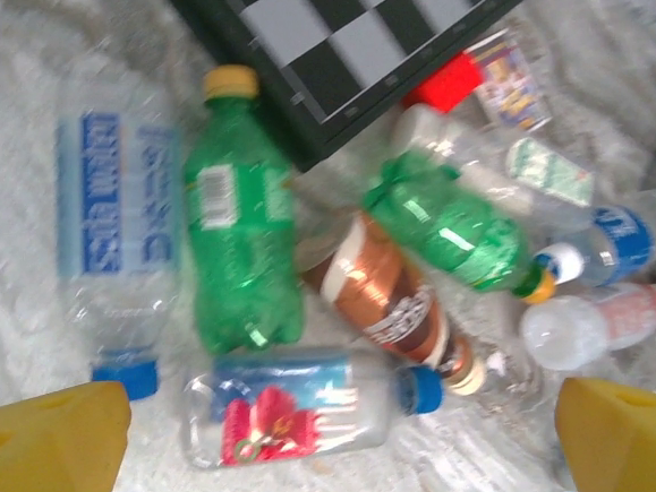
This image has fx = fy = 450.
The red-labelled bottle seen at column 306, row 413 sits 244 millimetres from the camera.
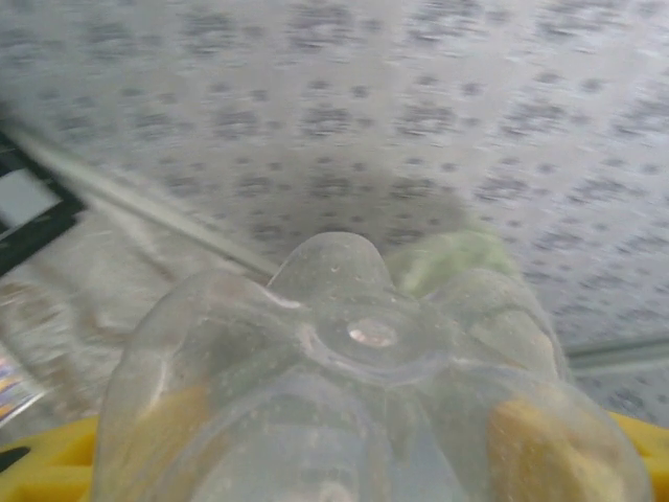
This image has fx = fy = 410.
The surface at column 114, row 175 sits 465 millimetres from the camera.
